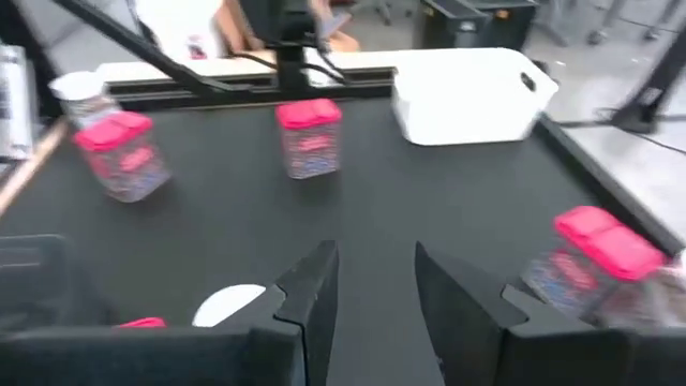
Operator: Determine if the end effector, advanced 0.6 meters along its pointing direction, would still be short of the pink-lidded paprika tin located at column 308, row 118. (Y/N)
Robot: N
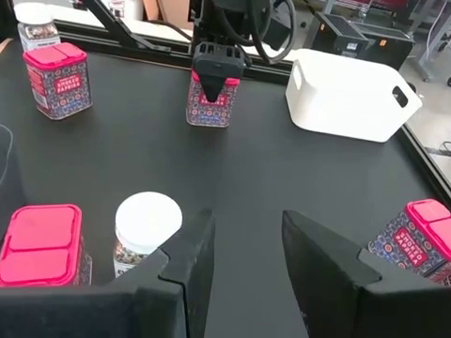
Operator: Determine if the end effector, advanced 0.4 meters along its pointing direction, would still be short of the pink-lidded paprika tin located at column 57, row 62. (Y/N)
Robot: N
